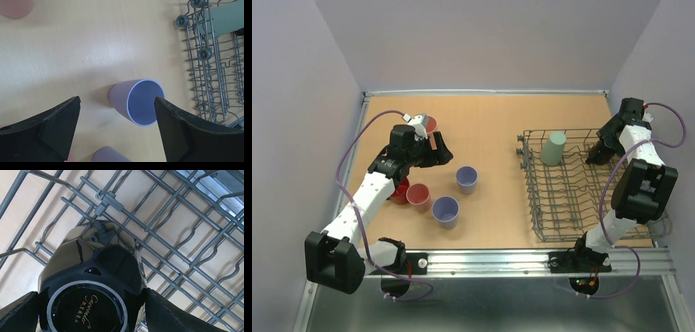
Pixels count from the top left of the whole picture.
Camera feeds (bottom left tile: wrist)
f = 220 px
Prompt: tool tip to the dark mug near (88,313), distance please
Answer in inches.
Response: roughly 0.8 in

